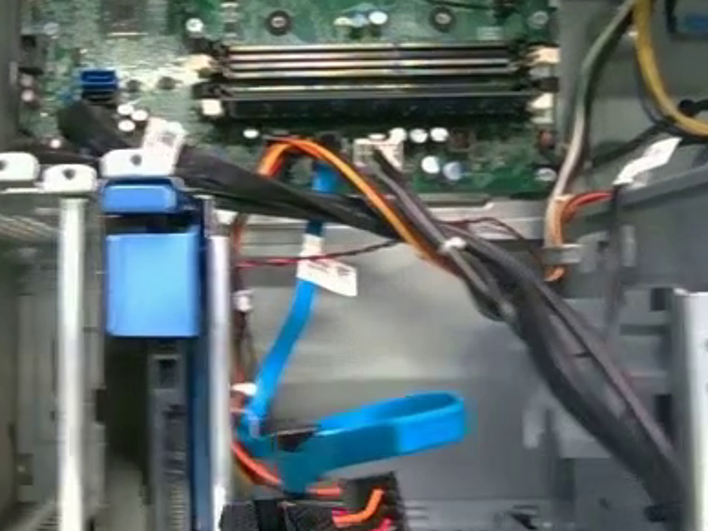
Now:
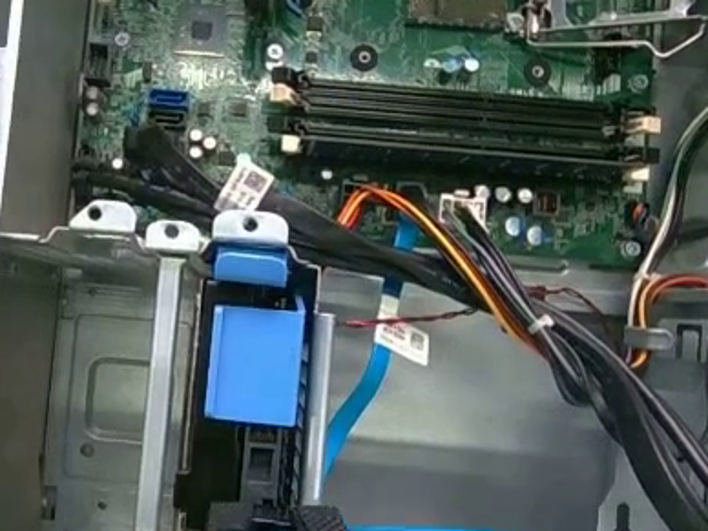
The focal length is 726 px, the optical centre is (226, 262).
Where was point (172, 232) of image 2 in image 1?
[70, 175]
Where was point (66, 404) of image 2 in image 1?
[33, 375]
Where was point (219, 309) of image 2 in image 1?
[115, 238]
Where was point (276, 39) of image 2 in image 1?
[195, 13]
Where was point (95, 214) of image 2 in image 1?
[1, 165]
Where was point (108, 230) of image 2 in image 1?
[15, 181]
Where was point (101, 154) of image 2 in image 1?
[41, 137]
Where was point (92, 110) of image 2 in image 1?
[27, 96]
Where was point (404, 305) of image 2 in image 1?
[327, 243]
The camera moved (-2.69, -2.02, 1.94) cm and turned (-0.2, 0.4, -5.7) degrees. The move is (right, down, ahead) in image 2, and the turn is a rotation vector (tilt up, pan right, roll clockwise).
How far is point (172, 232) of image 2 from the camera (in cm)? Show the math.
Same point in image 1: (70, 175)
Lens distortion: small
Without the rotation = (70, 175) rotated by (0.2, -0.4, 5.7) degrees = (74, 157)
Disparity in x = 74 − 172 = -98 px
Pixels from centre = 74 − 226 = -152 px
Depth = (focal length × move right − pixels from centre × move ahead) / disparity = (726 × (-2.69) − (-152) × 1.94) / (-98) = (-1952.94 − (-294.88)) / (-98) = -1658.06 / (-98) = 16.9 cm
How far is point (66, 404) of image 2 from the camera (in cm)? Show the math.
Same point in image 1: (33, 375)
Lens distortion: small
Without the rotation = (33, 375) rotated by (0.2, -0.4, 5.7) degrees = (18, 353)
Disparity in y = 353 − 404 = -51 px
Pixels from centre = 353 − 262 = 91 px
Depth = (focal length × move down − pixels from centre × move ahead) / disparity = (726 × (-2.02) − 91 × 1.94) / (-51) = (-1466.52 − 176.54) / (-51) = -1643.06 / (-51) = 32.2 cm
